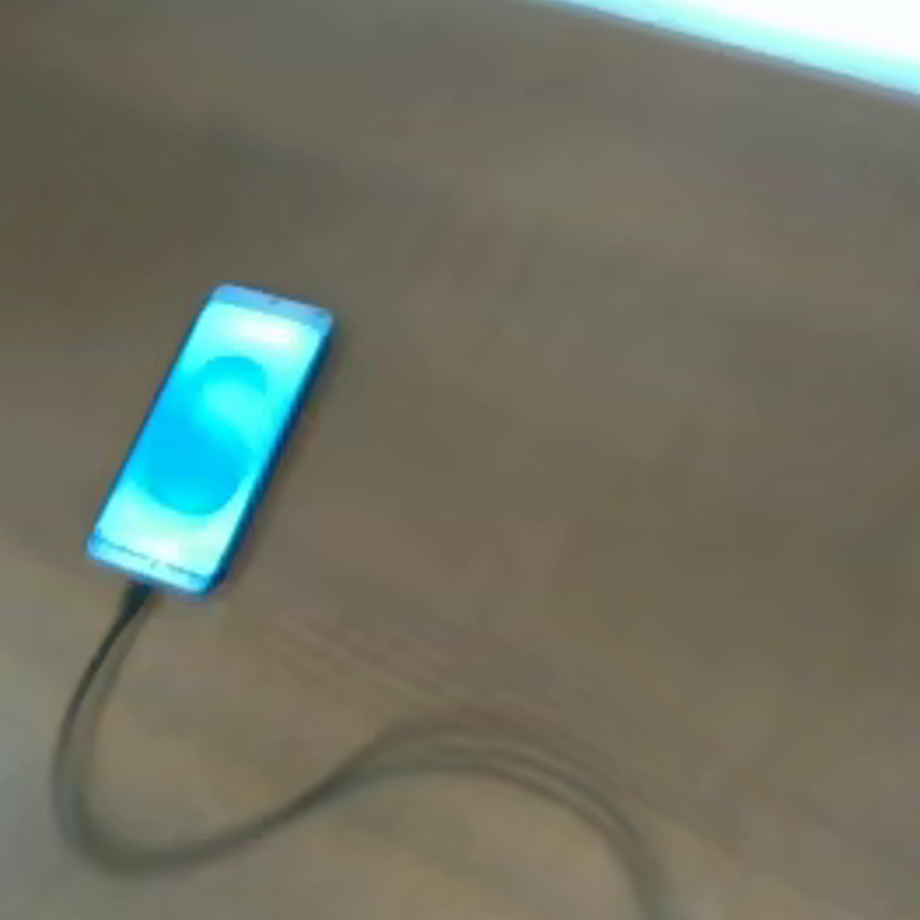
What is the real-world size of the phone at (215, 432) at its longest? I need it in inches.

6.6 inches.

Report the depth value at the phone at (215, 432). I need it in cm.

59.6 centimeters.

